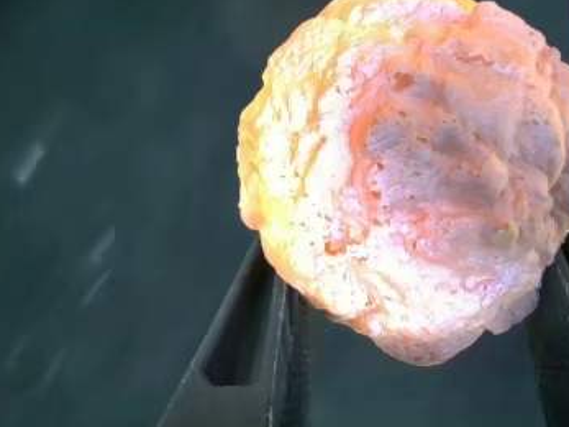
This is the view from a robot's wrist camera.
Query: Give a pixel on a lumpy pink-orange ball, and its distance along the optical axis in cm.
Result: (422, 163), 7.0 cm
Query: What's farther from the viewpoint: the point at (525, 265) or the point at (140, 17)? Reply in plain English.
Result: Looks like the point at (140, 17).
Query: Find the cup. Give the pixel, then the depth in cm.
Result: I'd need a view that shows the cup, and this one doesn't.
